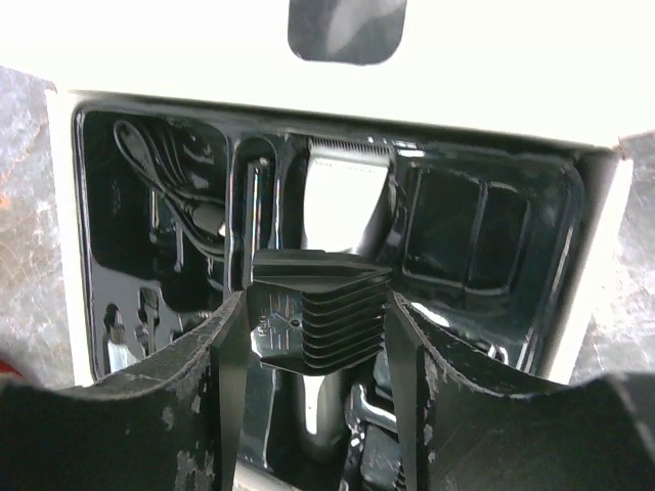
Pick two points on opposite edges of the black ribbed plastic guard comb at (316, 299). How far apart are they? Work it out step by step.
True size ≈ 4.6 cm
Edge pixels: (309, 375), (322, 252)
Size in the image = √((322 − 309)² + (375 − 252)²) = 124 px
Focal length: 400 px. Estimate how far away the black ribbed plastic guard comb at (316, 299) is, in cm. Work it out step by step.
Depth = focal length × true size ÷ size in the image = 400 × 4.6 ÷ 124 = 14.8 cm
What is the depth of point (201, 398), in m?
0.075
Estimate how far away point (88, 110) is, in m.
0.218
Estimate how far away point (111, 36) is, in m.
0.187
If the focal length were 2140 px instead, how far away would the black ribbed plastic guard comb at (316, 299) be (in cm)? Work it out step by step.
Depth = focal length × true size ÷ size in the image = 2140 × 4.6 ÷ 124 = 79.4 cm
